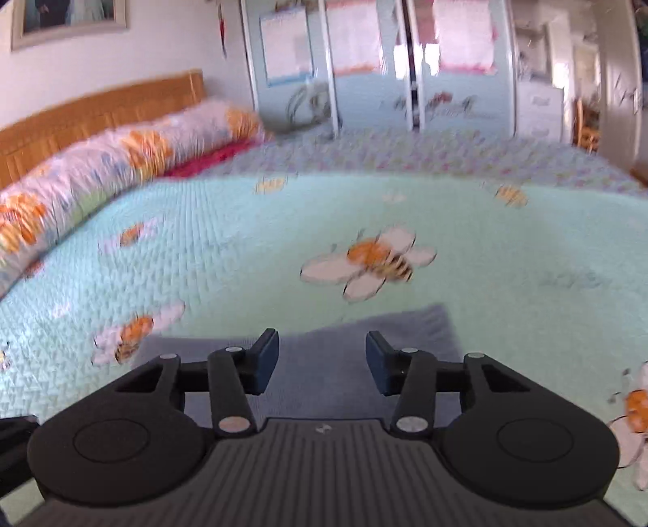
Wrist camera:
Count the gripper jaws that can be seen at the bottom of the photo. There are two gripper jaws.
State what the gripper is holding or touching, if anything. The gripper's jaws are open and it isn't holding anything.
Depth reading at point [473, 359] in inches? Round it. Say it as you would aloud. Three inches.
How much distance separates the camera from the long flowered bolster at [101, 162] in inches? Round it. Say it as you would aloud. Twenty-eight inches.
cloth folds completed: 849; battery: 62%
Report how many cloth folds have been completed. 849 cloth folds
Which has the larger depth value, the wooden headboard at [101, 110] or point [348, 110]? Point [348, 110].
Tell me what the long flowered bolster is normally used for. Resting the head or back on in bed.
